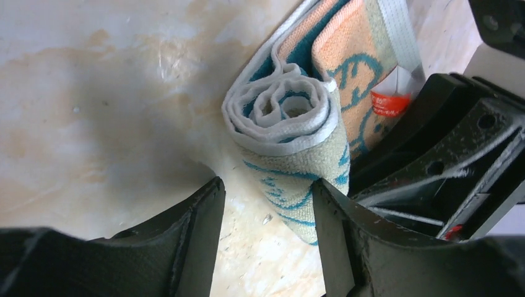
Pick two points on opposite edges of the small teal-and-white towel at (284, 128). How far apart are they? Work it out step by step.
Physical span ≈ 4.9 cm
Endpoints: (234, 141), (340, 115)
Apparent span = √((340 − 234)² + (141 − 115)²) = 109 px
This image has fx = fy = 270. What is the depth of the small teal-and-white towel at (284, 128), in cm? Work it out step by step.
Distance from the camera = focal length × physical span / apparent span = 270 × 4.9 / 109 = 12.1 cm
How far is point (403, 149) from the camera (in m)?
0.17
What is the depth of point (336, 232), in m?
0.10
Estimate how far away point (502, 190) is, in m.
0.15
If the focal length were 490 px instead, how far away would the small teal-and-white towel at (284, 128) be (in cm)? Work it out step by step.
Distance from the camera = focal length × physical span / apparent span = 490 × 4.9 / 109 = 22.0 cm
